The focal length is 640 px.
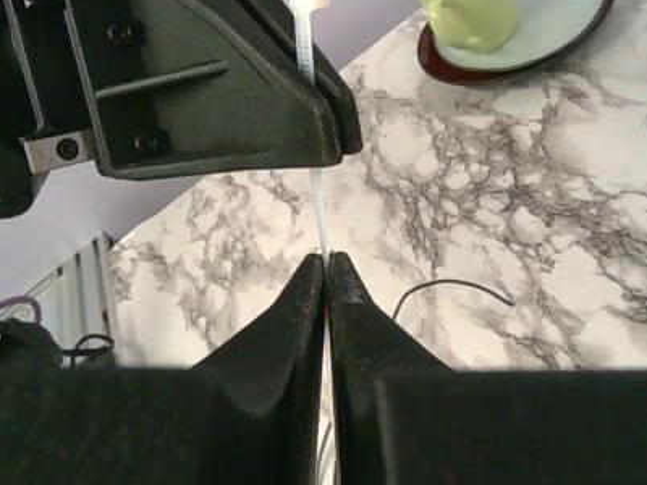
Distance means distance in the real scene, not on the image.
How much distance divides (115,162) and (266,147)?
55 millimetres

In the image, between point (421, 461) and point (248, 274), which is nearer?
point (421, 461)

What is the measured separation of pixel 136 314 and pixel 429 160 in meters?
0.352

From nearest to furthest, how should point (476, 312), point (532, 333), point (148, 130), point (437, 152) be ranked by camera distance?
point (148, 130) → point (532, 333) → point (476, 312) → point (437, 152)

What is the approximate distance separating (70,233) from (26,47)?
0.692 metres

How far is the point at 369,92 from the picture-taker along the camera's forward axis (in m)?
0.716

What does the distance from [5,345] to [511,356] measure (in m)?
0.392

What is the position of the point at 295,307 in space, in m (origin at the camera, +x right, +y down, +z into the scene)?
(-0.005, 0.011, 0.109)

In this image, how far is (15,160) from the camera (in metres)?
0.269

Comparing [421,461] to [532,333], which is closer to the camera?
[421,461]

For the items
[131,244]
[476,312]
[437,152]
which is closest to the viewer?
[476,312]

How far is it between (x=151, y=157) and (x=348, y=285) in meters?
0.076

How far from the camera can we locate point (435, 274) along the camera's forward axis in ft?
1.661

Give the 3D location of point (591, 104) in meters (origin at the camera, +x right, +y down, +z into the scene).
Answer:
(0.228, -0.118, 0.527)

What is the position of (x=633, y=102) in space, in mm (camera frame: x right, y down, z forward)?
(253, -114, 503)

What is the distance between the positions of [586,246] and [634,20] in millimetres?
256

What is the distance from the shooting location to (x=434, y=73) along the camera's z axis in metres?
0.627

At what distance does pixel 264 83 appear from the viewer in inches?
4.96

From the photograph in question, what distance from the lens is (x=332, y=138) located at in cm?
12.4

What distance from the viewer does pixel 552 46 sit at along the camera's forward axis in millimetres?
565

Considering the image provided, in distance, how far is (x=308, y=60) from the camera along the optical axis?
0.125 meters

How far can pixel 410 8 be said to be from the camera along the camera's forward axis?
81.1 cm

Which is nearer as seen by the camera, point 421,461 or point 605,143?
point 421,461
